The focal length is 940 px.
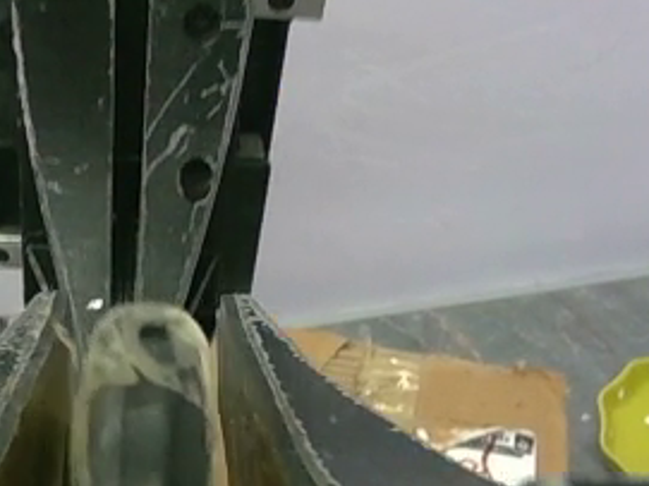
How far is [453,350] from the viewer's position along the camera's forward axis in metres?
0.80

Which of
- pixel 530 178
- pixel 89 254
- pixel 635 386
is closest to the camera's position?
pixel 89 254

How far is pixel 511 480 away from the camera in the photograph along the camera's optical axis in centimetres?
42.9

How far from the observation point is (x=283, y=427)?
94 millimetres

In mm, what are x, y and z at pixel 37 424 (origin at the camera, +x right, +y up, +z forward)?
(-29, -18, 92)

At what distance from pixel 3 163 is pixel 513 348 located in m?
0.63

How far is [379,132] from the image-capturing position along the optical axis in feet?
2.72

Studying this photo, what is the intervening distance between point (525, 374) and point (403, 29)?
384 millimetres

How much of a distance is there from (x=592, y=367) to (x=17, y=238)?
2.062ft

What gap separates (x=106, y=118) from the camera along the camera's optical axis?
7.60 inches

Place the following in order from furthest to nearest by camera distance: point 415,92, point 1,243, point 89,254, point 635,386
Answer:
1. point 415,92
2. point 635,386
3. point 1,243
4. point 89,254

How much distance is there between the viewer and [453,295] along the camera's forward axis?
3.035 ft

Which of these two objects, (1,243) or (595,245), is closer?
(1,243)

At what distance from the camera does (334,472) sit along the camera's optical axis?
83mm

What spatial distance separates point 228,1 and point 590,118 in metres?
0.74

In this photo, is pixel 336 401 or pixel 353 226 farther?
pixel 353 226

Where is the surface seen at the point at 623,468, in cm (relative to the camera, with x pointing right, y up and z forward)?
(19.8, -15.1, 68.3)

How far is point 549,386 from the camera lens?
479 millimetres

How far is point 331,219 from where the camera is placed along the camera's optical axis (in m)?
0.86

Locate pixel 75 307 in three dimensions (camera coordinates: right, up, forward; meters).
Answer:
(-0.052, -0.014, 0.190)

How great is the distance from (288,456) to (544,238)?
88.1 centimetres

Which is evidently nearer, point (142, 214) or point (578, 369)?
point (142, 214)

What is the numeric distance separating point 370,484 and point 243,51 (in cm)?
13.1
